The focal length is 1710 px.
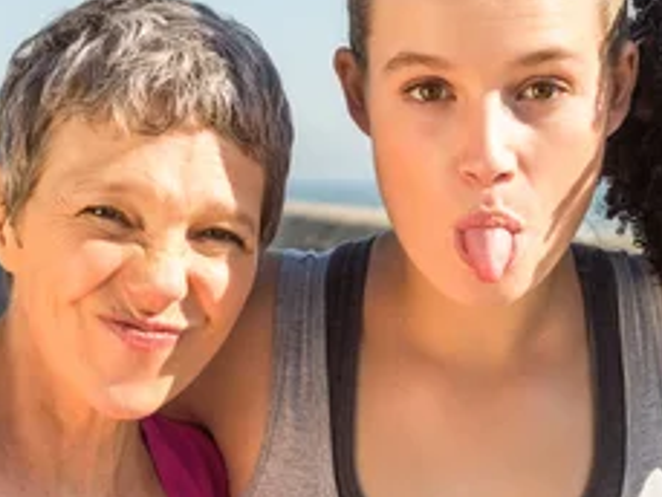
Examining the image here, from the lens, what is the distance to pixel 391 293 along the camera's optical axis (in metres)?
2.64

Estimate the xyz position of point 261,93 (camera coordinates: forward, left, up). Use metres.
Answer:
(2.36, 0.09, 0.21)

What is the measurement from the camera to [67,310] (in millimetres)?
2298

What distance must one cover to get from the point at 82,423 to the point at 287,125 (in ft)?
1.66

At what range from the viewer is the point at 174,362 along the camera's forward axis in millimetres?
2326

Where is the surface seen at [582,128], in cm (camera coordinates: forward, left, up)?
(243, -36, 17)

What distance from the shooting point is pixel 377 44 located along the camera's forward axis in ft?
8.00

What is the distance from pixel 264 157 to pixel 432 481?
1.71 feet

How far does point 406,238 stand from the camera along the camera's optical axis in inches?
94.8

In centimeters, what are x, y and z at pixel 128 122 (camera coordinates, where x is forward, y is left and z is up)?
(224, 26, 16)

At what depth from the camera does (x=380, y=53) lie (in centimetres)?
243

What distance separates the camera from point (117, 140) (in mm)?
2247

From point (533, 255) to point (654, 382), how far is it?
0.30 m

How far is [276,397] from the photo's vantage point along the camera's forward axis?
8.19ft

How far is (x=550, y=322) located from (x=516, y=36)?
503 millimetres

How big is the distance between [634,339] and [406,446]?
0.40 meters

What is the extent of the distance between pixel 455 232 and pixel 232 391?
423mm

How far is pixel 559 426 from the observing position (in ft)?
8.24

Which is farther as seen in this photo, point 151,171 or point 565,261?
point 565,261
